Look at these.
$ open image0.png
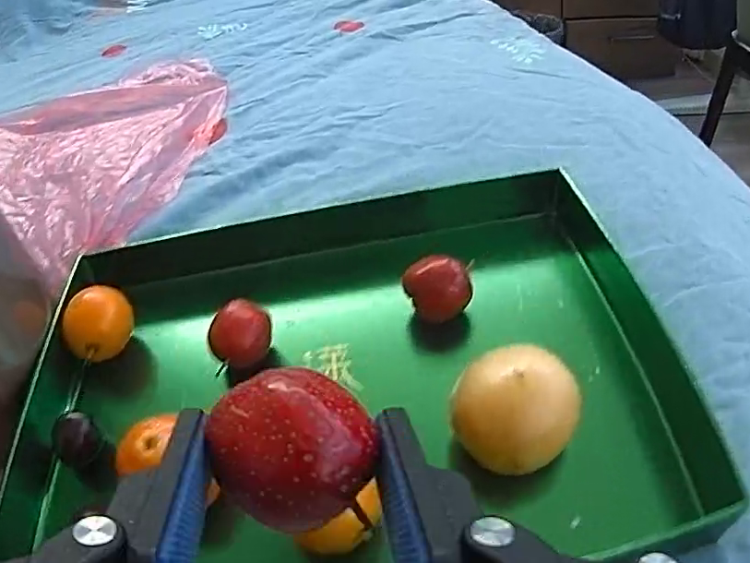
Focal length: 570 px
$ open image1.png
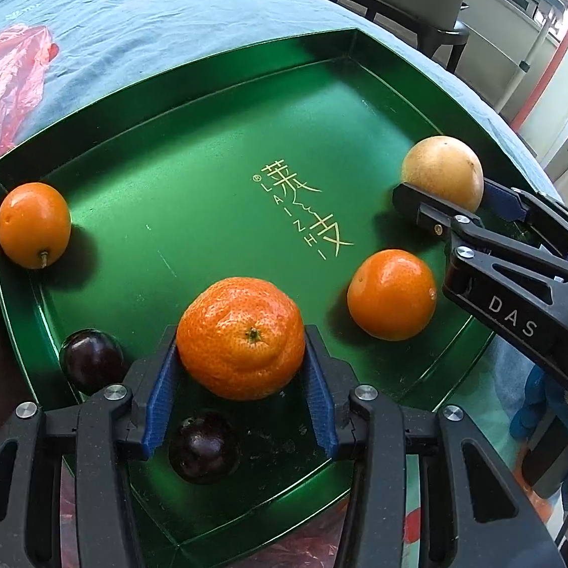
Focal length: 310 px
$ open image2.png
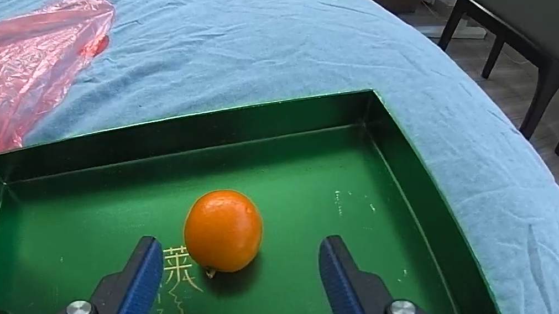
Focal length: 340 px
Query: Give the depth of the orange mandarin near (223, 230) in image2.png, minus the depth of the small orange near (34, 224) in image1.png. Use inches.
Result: 1.7
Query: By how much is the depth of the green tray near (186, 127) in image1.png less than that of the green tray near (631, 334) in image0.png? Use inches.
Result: 2.3
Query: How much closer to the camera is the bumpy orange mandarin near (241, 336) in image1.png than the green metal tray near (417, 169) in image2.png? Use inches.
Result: 3.7
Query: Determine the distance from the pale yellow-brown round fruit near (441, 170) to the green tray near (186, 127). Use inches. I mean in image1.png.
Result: 5.8
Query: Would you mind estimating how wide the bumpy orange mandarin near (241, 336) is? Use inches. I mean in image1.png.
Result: 1.6
